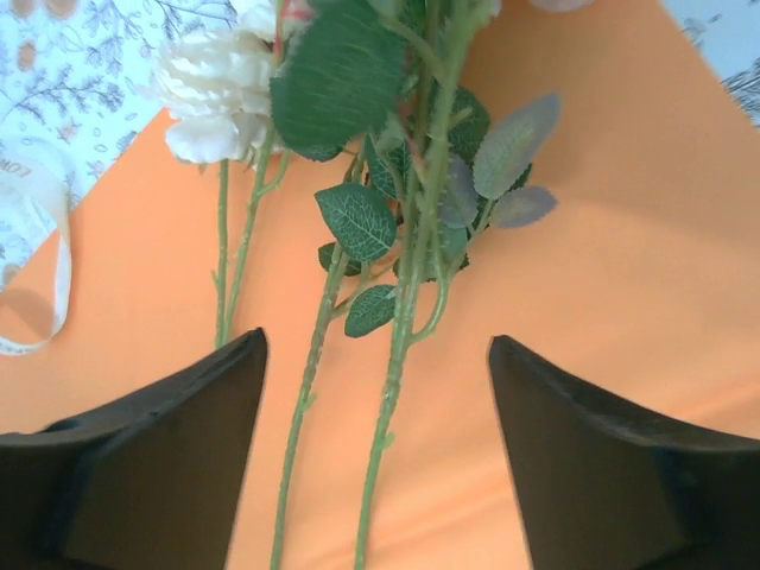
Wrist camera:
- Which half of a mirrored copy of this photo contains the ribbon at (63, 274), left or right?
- right
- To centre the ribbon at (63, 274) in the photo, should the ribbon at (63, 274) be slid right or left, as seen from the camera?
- right
